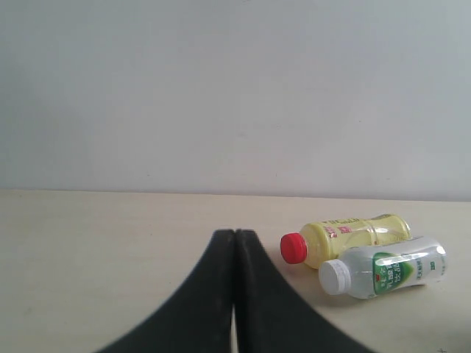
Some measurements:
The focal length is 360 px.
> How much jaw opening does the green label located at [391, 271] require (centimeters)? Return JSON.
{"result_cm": 4}
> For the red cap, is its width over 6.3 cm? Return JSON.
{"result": false}
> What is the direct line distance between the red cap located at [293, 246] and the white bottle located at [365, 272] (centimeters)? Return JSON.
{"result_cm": 10}
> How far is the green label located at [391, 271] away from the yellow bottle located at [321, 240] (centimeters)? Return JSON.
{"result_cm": 9}
